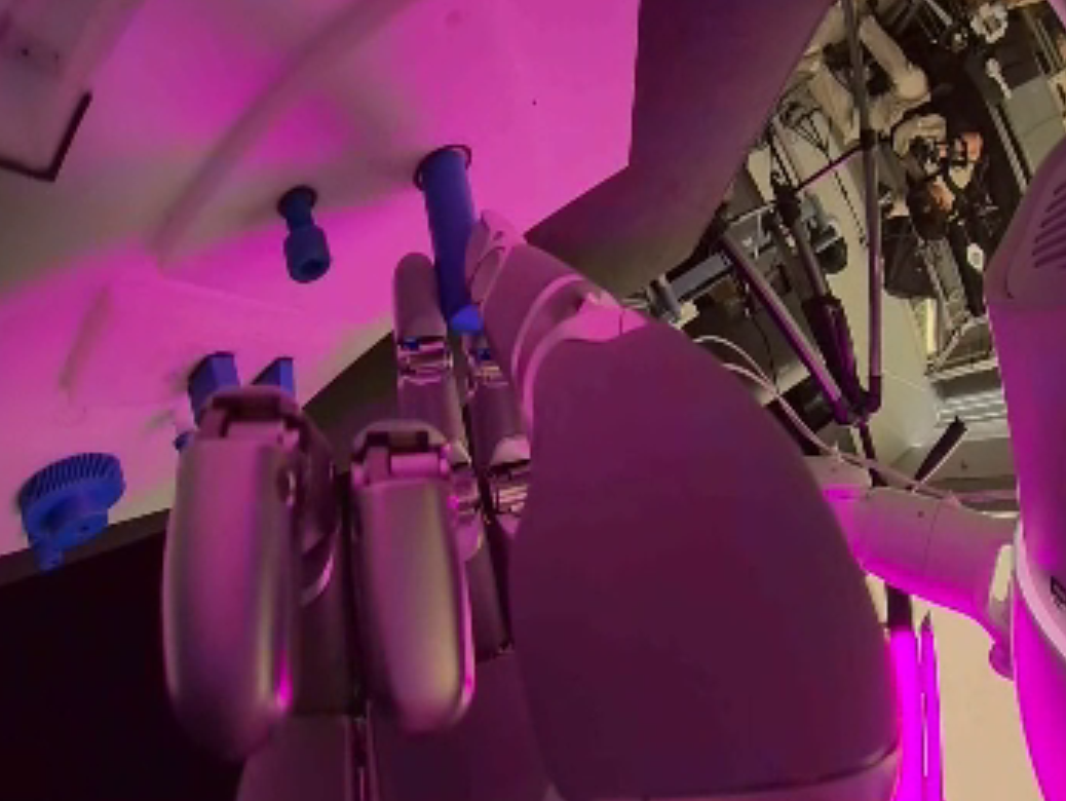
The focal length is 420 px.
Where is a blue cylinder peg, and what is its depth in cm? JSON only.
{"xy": [309, 257], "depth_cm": 9.9}
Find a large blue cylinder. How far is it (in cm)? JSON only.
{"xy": [442, 174], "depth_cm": 12.3}
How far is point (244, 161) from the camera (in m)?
0.079
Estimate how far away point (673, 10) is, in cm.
13.1
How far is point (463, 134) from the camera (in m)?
0.129
